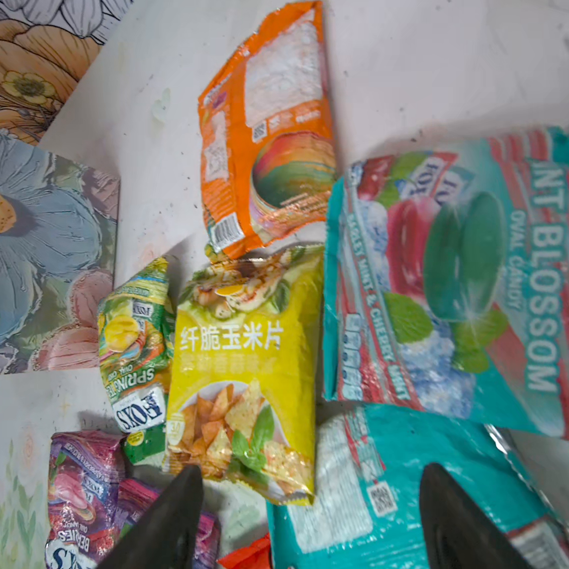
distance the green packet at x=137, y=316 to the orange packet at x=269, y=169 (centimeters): 17
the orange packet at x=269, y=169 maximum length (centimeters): 16
